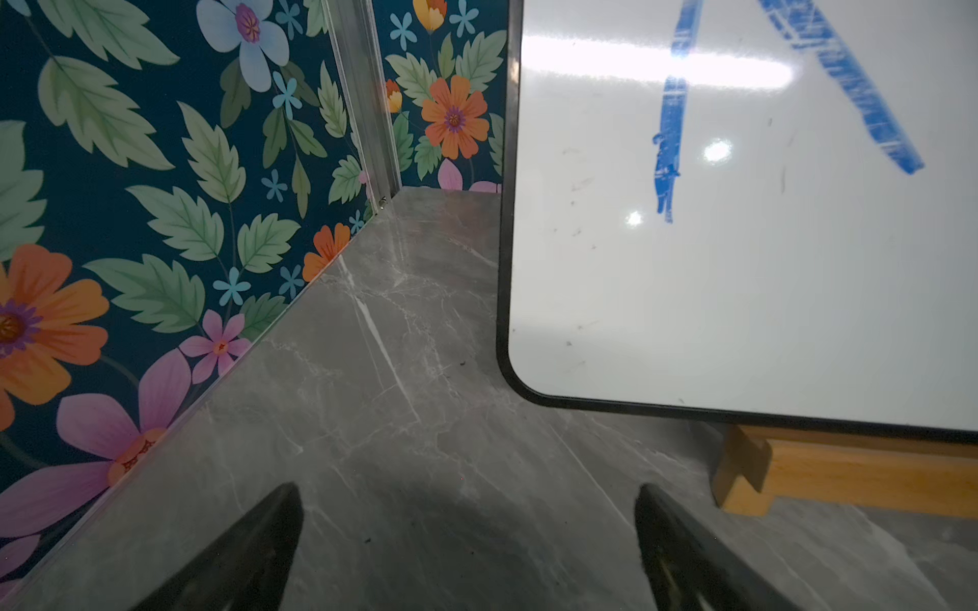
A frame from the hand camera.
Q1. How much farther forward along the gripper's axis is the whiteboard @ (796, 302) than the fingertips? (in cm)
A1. 5.1 cm

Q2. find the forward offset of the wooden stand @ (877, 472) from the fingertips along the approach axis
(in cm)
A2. 1.9 cm

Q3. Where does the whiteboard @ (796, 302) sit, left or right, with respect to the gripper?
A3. Right

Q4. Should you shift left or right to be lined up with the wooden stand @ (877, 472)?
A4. Right

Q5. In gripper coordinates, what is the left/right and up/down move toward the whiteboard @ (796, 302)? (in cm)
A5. 12.0 cm to the right / 3.3 cm up

